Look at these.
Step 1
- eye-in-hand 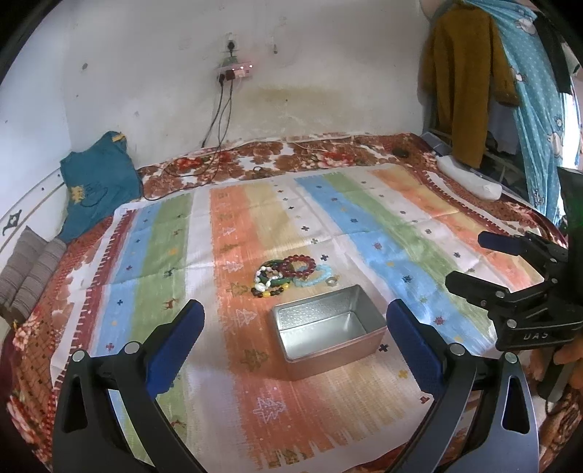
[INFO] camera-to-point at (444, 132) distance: 1.029 m
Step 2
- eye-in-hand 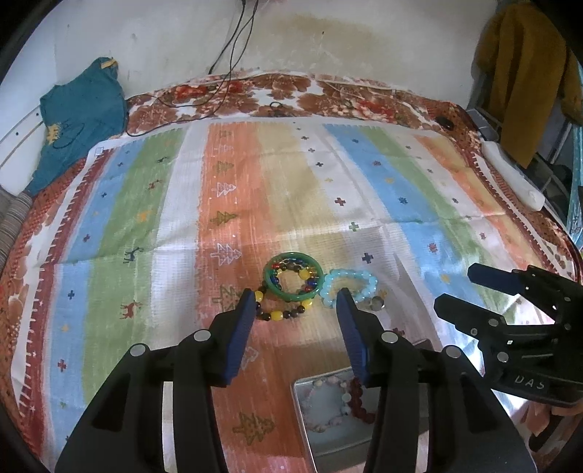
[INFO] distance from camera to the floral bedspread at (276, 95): 0.649 m
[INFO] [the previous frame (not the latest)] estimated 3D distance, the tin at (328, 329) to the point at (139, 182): 0.943 m
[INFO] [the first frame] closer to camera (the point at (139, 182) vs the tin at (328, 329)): The tin at (328, 329)
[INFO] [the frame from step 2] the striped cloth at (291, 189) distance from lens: 0.380 m
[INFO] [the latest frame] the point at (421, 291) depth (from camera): 0.280 m
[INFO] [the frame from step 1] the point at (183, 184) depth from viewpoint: 0.805 m
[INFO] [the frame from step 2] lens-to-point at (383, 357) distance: 0.068 m
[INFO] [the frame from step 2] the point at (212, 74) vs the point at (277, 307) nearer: The point at (277, 307)
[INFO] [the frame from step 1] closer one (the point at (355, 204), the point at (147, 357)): The point at (147, 357)
